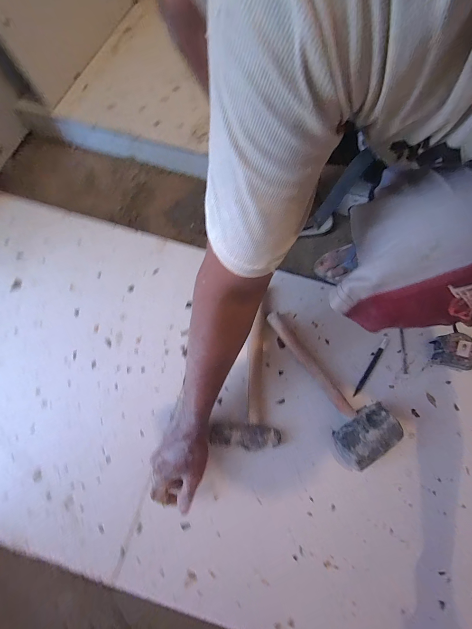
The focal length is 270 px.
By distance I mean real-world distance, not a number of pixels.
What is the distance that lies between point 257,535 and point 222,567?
69 millimetres

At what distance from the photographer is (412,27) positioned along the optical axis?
0.381ft

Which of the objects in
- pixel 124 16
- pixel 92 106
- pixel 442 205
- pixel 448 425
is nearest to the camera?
pixel 442 205

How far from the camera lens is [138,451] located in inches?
18.67

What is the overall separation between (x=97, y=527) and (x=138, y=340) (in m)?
0.312

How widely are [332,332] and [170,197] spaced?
0.511m

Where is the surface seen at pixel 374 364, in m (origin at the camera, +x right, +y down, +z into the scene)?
(0.279, 0.101, 0.538)

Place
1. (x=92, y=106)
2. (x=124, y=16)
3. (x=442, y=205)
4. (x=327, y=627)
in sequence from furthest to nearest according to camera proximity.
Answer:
(x=124, y=16) → (x=92, y=106) → (x=327, y=627) → (x=442, y=205)

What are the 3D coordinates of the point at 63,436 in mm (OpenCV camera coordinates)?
(-303, 216, 484)

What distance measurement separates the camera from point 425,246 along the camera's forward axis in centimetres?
20.5

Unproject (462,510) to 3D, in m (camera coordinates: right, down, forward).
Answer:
(0.392, 0.341, 0.458)

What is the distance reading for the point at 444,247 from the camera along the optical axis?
201 mm

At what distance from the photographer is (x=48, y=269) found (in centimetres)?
59.3

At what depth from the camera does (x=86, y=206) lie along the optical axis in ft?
2.207

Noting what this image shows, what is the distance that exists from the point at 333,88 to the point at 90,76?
34.20 inches

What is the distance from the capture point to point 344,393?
511 mm

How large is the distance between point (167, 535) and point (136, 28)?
1217mm

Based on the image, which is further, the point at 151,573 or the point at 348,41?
the point at 151,573

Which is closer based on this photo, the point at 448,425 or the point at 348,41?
the point at 348,41

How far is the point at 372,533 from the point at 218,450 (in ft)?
0.958

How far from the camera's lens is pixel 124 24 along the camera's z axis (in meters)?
0.776

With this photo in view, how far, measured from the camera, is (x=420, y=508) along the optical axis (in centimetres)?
45.9

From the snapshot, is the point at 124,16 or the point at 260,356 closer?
the point at 260,356
